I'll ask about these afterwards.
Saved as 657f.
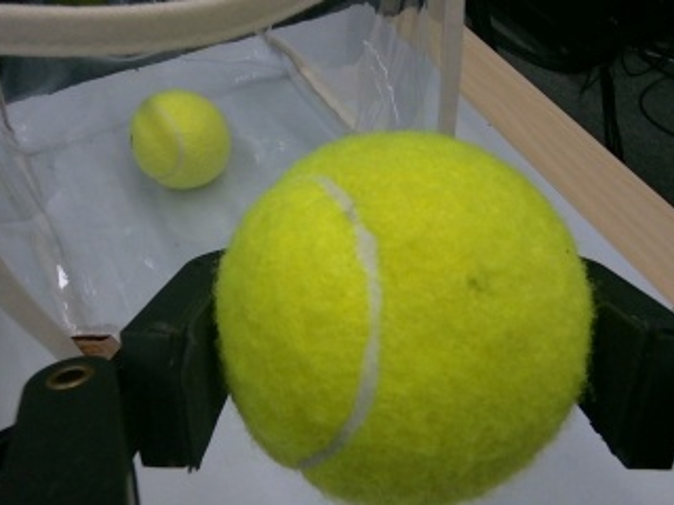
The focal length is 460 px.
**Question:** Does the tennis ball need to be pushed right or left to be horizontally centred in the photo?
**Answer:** right

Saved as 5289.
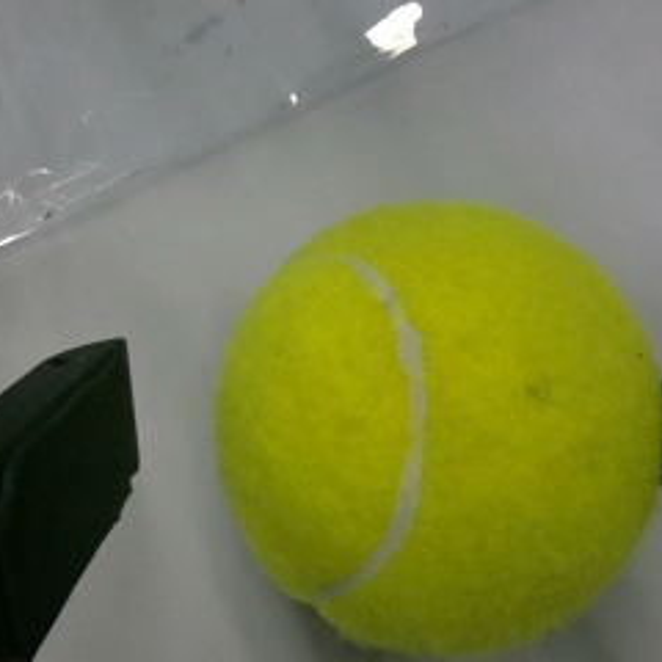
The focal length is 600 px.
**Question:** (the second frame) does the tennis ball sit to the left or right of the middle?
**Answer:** right

